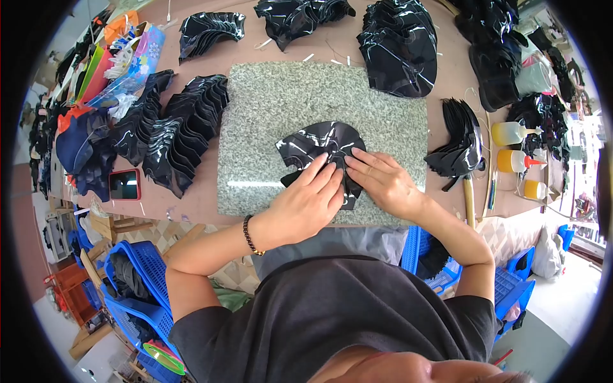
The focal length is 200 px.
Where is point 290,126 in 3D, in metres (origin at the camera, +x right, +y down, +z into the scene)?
(-0.035, -0.113, 0.324)

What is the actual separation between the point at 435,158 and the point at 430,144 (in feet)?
0.152

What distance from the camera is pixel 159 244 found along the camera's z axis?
39.51 inches

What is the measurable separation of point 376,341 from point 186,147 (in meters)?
0.402

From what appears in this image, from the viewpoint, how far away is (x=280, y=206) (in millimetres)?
263

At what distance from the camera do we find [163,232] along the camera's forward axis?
1011mm

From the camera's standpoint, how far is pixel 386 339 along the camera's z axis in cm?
16.0

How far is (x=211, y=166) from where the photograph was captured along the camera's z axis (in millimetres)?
354

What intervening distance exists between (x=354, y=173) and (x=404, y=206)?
99 millimetres

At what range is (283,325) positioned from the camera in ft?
0.617

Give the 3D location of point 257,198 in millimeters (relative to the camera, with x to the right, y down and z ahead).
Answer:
(-95, 10, 339)

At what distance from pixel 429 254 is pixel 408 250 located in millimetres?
160

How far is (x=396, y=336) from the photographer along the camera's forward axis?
162mm

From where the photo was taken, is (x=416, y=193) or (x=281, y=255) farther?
(x=281, y=255)

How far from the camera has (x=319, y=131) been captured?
0.977ft

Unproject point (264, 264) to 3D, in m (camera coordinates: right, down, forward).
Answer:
(-0.109, 0.167, 0.426)

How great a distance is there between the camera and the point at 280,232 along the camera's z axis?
259 millimetres

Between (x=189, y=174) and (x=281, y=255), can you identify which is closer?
(x=189, y=174)

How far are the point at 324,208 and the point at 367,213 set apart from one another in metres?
0.113

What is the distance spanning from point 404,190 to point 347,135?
132 mm
